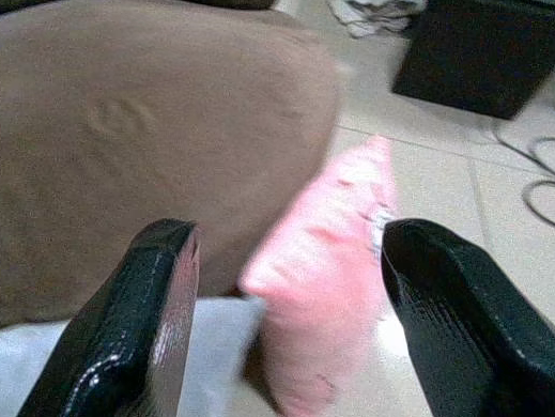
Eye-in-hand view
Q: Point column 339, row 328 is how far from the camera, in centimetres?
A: 49.5 centimetres
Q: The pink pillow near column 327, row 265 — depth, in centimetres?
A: 45.7 centimetres
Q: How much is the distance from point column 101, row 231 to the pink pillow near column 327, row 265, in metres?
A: 0.227 metres
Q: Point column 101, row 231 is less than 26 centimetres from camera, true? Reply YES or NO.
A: NO
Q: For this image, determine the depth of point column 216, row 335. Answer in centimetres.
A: 35.9 centimetres
